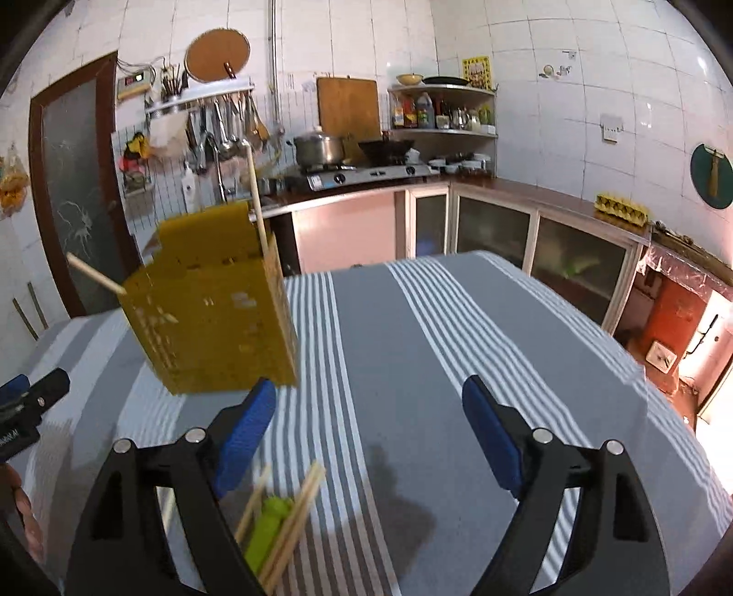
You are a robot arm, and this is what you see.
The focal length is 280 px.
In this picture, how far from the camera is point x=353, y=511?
Maybe 15.0 centimetres.
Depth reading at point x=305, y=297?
It's about 39.0 centimetres away.
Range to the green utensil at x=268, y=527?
The depth is 13.0 centimetres.
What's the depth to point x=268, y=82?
Around 115.8 centimetres.
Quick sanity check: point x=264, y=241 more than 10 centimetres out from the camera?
yes
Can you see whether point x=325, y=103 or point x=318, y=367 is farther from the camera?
Probably point x=325, y=103.
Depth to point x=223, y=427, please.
Estimated at 7.6 centimetres.
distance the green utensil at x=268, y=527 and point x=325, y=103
It's about 184.8 centimetres.
